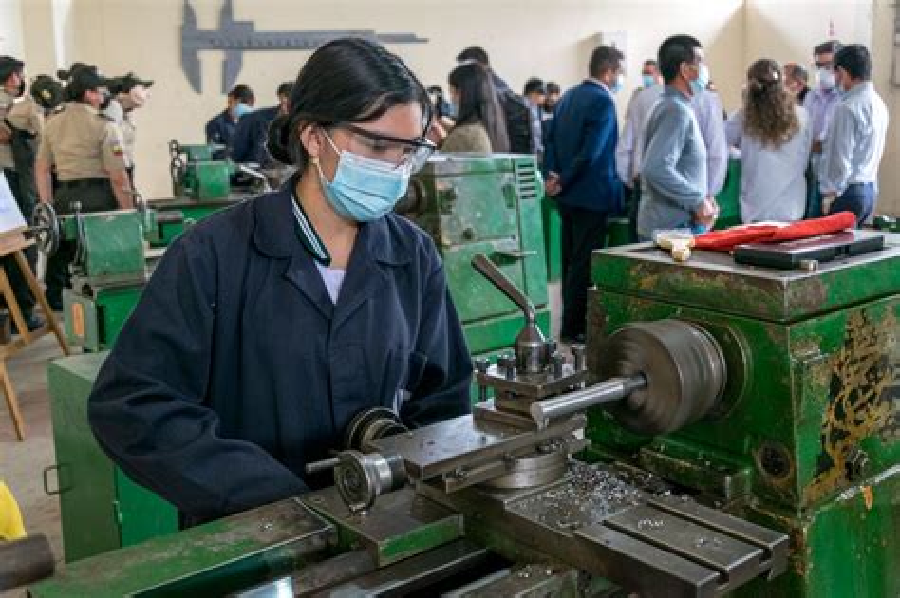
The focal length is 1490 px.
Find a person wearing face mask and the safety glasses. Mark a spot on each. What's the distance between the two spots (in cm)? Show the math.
Person wearing face mask: at (293, 308), depth ≈ 209.7 cm
Safety glasses: at (393, 147), depth ≈ 216.1 cm
Difference across the image ≈ 27.2 cm
Depth difference = 216.1 − 209.7 = 6.4 cm
Distance = √(difference across the image² + depth difference²) = √(27.2² + 6.4²) = 27.9 cm
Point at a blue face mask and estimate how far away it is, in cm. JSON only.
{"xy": [363, 185], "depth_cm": 216.8}
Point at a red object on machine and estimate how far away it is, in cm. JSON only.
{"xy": [773, 232], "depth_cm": 190.8}
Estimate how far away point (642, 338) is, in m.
1.80
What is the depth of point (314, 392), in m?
2.11
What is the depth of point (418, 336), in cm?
225.8
